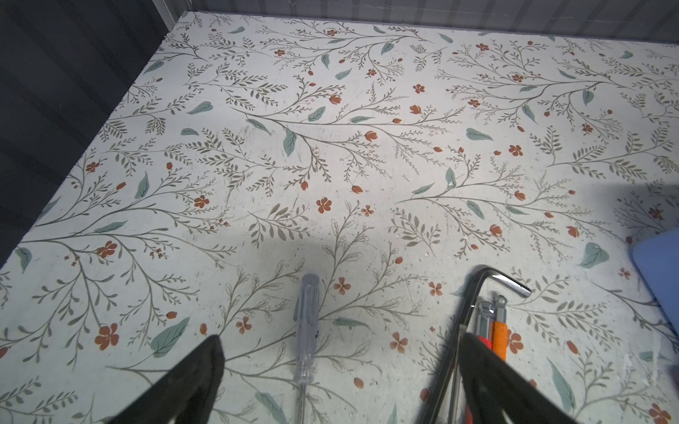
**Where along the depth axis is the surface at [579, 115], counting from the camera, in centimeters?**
30.9cm

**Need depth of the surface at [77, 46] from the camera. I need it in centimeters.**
30.2cm

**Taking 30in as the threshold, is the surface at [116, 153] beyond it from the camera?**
no

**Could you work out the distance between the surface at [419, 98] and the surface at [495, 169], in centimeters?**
13.1cm

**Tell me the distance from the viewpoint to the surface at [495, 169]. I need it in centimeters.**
27.0cm

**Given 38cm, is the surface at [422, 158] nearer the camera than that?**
yes

